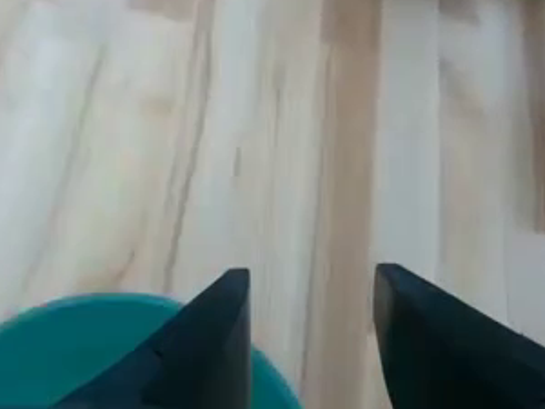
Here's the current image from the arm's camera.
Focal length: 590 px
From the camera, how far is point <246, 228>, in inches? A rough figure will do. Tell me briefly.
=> Looking through the camera, point <246, 228> is about 14 inches away.
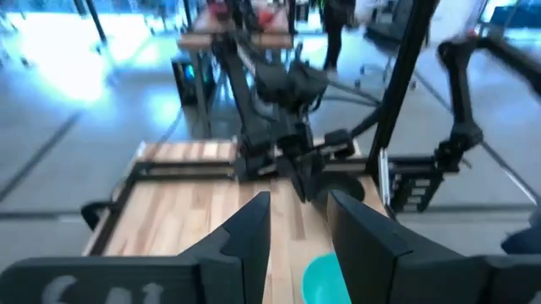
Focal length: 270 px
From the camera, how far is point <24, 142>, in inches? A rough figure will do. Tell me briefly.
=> Looking through the camera, point <24, 142> is about 95 inches away.
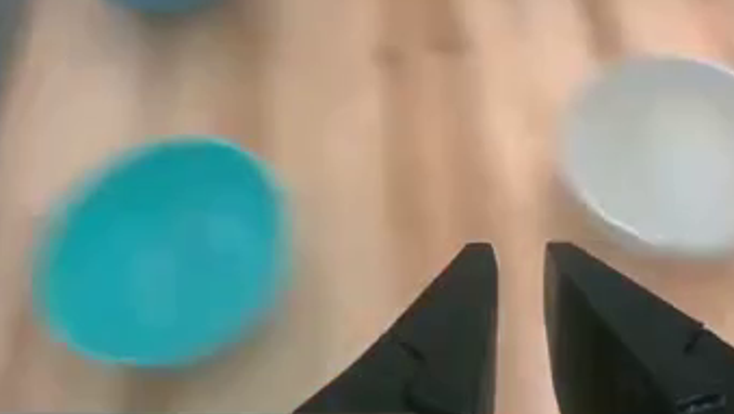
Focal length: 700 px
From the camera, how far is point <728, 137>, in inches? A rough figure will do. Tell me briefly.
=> Looking through the camera, point <728, 137> is about 18 inches away.
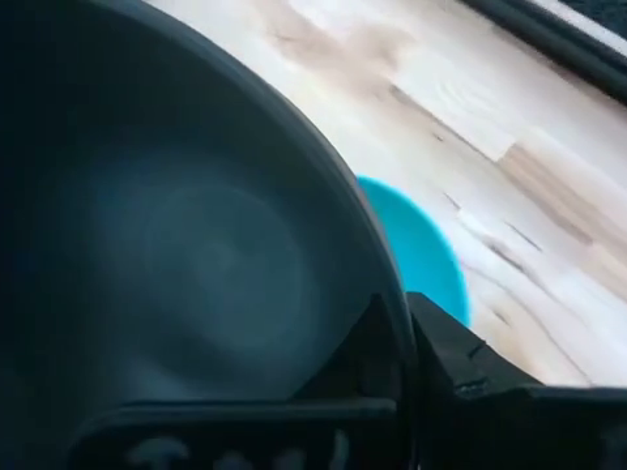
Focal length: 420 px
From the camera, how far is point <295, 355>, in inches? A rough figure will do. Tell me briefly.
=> Looking through the camera, point <295, 355> is about 5 inches away.
